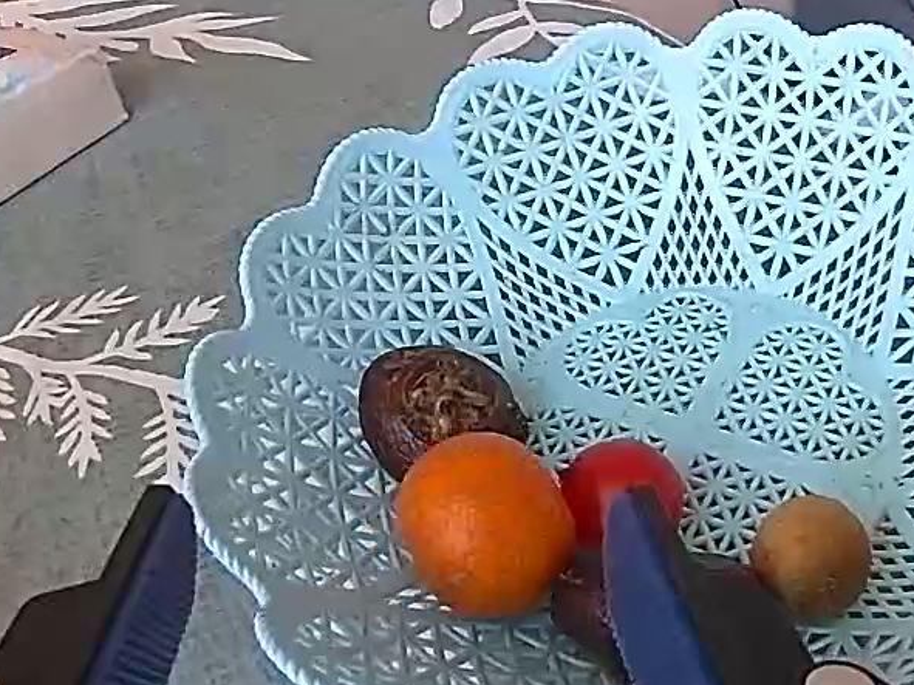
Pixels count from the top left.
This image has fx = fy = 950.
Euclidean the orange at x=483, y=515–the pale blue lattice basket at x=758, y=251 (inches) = 5.0
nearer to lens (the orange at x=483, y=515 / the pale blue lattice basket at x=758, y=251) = orange
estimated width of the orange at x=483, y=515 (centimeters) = 3.2
